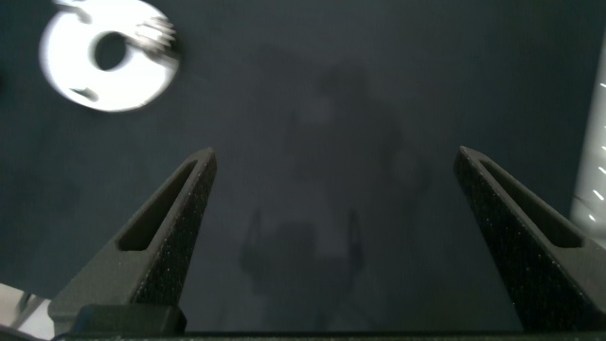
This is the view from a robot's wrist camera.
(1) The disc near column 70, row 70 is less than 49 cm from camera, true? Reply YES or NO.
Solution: YES
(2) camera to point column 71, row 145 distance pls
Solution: 33.8 cm
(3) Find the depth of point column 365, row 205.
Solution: 35.3 cm
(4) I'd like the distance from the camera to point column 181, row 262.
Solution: 9.2 cm
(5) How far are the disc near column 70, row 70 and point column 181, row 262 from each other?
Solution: 36.6 cm
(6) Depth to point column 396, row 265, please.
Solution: 34.7 cm
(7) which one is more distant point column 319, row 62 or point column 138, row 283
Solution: point column 319, row 62
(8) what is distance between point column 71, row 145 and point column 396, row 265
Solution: 38.7 cm
